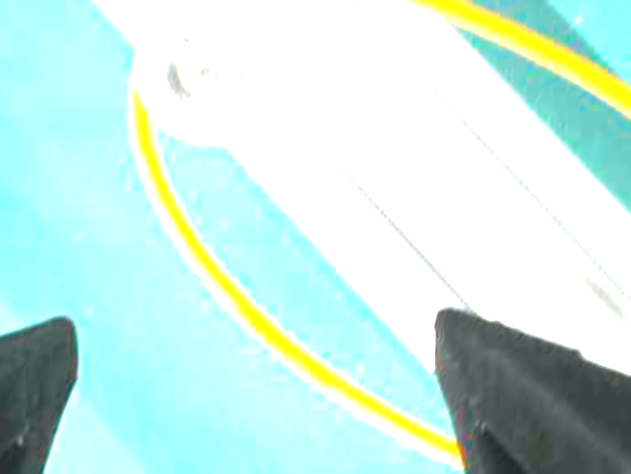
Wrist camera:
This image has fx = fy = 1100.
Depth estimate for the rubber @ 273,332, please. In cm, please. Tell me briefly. Around 24.6 cm.
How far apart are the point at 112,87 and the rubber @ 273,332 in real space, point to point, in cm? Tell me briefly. Around 10.3 cm, point to point.
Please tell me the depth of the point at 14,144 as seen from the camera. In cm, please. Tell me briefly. Around 31.7 cm.
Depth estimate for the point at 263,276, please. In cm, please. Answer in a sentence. Its depth is about 31.3 cm.
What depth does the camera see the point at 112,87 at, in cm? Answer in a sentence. It's 31.1 cm away.
